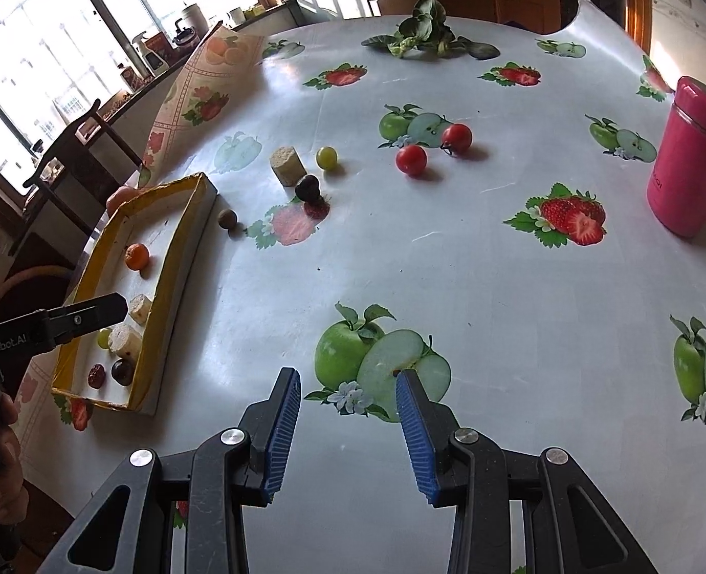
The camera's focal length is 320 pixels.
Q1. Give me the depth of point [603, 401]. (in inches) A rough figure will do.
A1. Approximately 5 inches.

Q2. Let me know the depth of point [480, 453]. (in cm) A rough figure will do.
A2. Approximately 7 centimeters.

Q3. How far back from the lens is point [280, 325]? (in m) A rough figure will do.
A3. Approximately 0.24 meters.

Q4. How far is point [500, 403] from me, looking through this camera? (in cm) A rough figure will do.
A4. Approximately 16 centimeters.

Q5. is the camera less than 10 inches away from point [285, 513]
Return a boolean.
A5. True

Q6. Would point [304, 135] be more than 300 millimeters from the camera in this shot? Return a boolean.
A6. True

